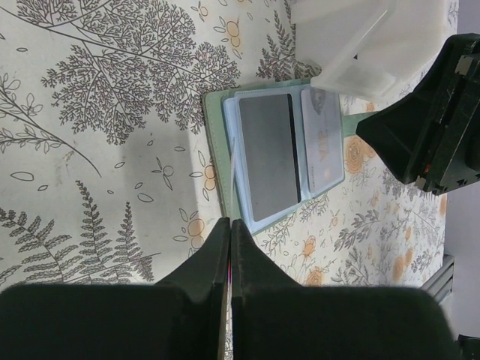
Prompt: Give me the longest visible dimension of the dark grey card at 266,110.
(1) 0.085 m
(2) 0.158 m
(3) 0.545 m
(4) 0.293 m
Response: 1

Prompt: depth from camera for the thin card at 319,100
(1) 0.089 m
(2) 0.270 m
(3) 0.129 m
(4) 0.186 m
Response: 2

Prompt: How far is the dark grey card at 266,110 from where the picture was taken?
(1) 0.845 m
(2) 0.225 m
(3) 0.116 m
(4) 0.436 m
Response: 2

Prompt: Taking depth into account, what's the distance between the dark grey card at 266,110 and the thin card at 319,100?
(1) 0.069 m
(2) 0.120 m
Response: 1

